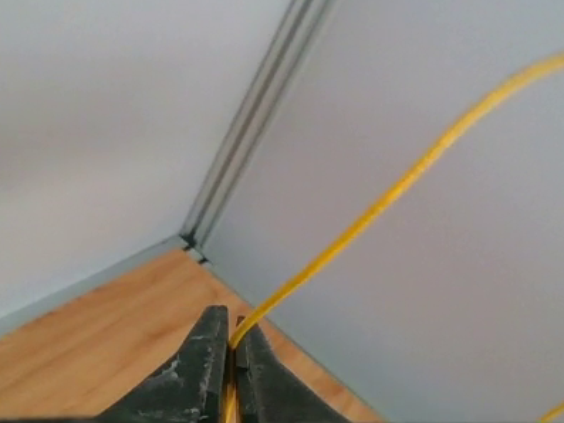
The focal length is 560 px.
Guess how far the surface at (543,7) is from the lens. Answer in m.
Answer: 0.570 m.
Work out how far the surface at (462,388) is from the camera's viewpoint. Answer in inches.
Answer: 27.5 in.
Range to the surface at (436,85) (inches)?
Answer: 24.8 in.
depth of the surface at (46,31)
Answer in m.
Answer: 0.374 m.
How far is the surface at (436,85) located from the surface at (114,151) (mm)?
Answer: 352 mm.
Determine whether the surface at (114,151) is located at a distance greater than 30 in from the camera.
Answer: No.
